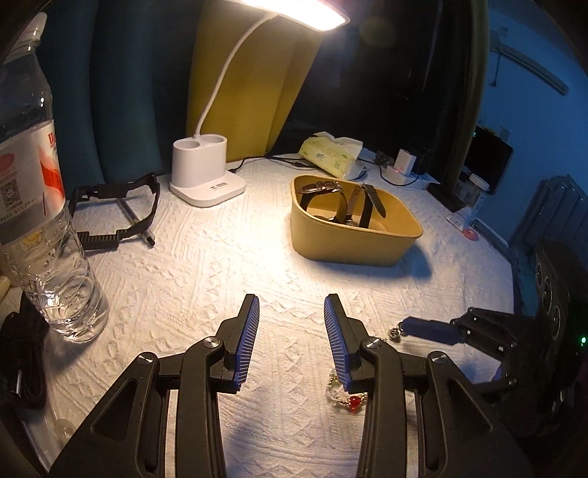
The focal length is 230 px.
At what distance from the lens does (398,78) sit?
79.7 cm

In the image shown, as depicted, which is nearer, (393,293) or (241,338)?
(241,338)

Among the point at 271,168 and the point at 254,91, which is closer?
the point at 254,91

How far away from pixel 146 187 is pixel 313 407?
35.5cm

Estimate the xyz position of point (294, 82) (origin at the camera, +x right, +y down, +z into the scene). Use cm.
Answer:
(0.7, -30.7, 36.5)

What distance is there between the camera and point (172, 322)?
0.506ft

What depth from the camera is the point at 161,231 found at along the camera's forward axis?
0.753 ft

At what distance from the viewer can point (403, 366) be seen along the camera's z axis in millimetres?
67

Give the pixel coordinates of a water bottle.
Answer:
(40,206)

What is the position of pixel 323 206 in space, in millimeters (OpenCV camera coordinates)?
(46, -49, 324)

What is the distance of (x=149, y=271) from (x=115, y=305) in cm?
4.8

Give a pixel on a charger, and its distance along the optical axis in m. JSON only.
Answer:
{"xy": [404, 165], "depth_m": 0.502}

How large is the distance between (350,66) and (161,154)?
0.957m

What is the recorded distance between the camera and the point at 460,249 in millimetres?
345

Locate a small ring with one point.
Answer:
[395,332]

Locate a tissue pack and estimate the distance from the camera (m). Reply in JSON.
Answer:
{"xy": [330, 156], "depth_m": 0.421}

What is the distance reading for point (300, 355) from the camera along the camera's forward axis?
16.0 cm

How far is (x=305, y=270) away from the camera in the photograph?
0.772 feet

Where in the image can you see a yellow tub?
[354, 226]

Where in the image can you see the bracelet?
(345,397)

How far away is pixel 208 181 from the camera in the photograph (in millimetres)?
316

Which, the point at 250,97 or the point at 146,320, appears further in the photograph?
the point at 250,97

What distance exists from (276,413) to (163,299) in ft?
0.421
